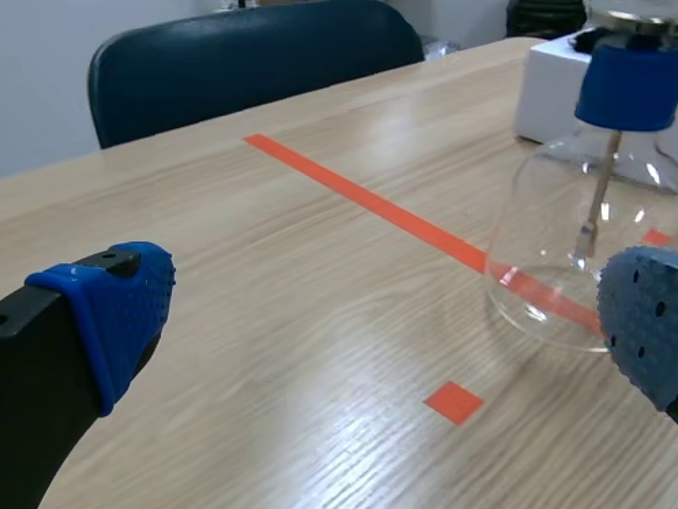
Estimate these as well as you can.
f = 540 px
The surface at (x=310, y=8) has a depth from the camera of 64 cm.
In camera coordinates, the surface at (x=389, y=128) has a depth of 52 cm.
From where the picture was taken, the surface at (x=650, y=320) is about 9 cm away.
The surface at (x=476, y=219) is at a depth of 38 cm.
Looking through the camera, the surface at (x=57, y=295) is about 8 cm away.
Of the surface at (x=153, y=168) and the surface at (x=112, y=18), the one nearer the lens is the surface at (x=153, y=168).
The segment joining the surface at (x=389, y=128) and the surface at (x=650, y=320) has a length of 44 cm.
